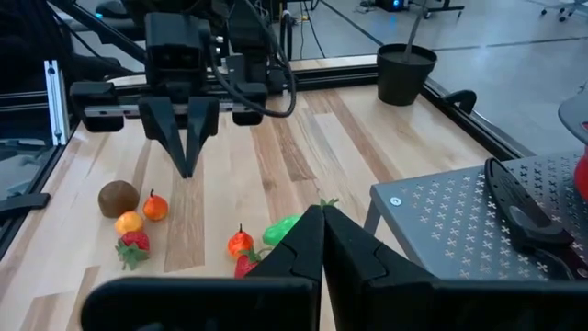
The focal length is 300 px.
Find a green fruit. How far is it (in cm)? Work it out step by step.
Pixel: (274, 233)
Edge pixels: (265, 243), (293, 215)
Apparent span = √((293 - 265)² + (243 - 215)²) = 40 px
Physical span ≈ 4.9 cm
Distance = focal length · physical span / apparent span = 300 · 4.9 / 40 = 36.8 cm
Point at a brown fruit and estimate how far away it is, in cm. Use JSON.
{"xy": [119, 194], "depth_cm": 39.4}
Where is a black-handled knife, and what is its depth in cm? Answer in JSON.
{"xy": [542, 239], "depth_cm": 20.0}
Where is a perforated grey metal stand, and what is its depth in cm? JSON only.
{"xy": [435, 208], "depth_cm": 24.1}
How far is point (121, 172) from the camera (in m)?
0.468
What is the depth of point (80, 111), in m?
0.276
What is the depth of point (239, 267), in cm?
32.3
